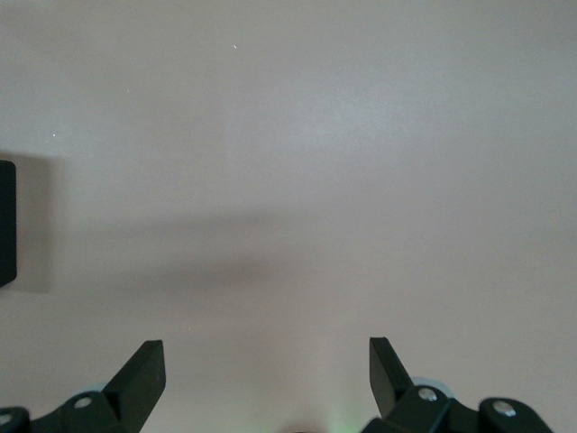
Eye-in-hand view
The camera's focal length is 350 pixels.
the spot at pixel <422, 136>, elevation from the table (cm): 0.0
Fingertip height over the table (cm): 47.1
